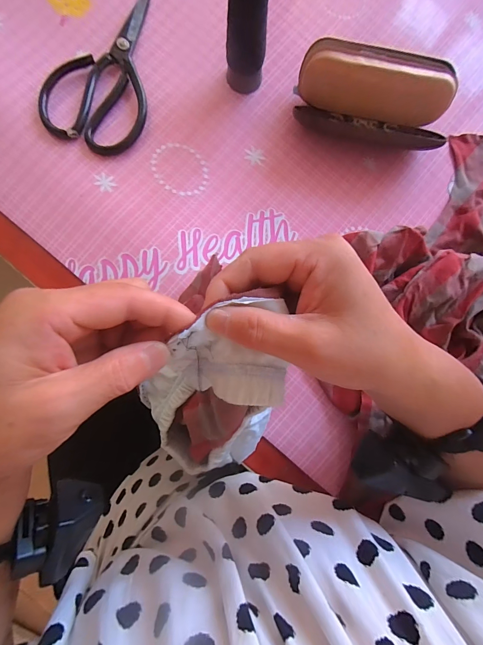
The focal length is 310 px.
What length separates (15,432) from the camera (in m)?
0.12

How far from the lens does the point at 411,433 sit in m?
0.23

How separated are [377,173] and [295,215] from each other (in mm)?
106

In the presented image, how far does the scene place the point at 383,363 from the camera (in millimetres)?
156

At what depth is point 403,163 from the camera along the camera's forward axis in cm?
35.0

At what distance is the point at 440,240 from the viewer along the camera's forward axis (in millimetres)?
347

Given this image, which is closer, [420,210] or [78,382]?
[78,382]

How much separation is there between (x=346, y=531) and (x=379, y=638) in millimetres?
78

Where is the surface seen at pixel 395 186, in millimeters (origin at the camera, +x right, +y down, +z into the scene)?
(173, -151, 348)

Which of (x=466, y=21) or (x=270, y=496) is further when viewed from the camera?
(x=466, y=21)

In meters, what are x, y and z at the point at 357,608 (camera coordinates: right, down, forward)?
(0.064, 0.157, 0.171)

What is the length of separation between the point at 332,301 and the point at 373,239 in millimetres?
173

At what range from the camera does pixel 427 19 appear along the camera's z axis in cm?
36.3

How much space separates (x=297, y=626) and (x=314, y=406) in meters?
0.17

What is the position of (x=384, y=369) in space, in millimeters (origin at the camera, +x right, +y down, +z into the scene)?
(73, 24, 158)

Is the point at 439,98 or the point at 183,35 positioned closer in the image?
the point at 439,98

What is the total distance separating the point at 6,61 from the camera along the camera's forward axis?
1.112 feet

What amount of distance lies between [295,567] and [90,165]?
0.40 m

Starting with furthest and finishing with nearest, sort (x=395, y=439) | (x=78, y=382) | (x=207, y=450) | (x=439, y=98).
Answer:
1. (x=439, y=98)
2. (x=207, y=450)
3. (x=395, y=439)
4. (x=78, y=382)

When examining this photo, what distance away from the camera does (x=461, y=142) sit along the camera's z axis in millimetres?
352

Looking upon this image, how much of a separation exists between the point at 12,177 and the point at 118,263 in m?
0.15

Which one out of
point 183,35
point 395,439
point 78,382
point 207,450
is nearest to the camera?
point 78,382

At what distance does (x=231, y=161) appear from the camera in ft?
1.12
